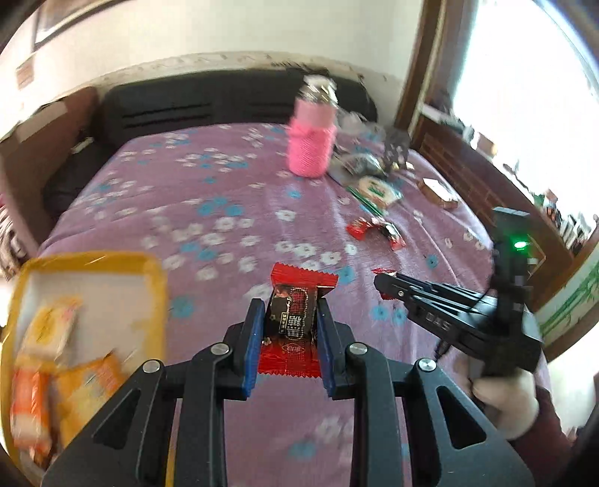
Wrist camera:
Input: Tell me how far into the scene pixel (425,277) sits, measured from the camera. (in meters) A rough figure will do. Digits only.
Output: 0.29
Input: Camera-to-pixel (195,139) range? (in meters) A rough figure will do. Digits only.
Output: 0.49
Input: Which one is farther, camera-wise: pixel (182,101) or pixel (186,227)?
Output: pixel (182,101)
